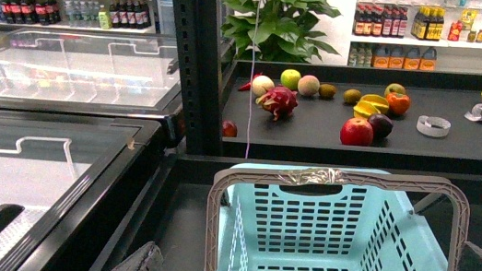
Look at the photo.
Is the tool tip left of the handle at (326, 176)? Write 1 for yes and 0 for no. 1
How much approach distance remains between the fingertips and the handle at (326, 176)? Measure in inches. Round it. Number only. 10
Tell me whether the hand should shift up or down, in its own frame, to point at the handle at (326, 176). down
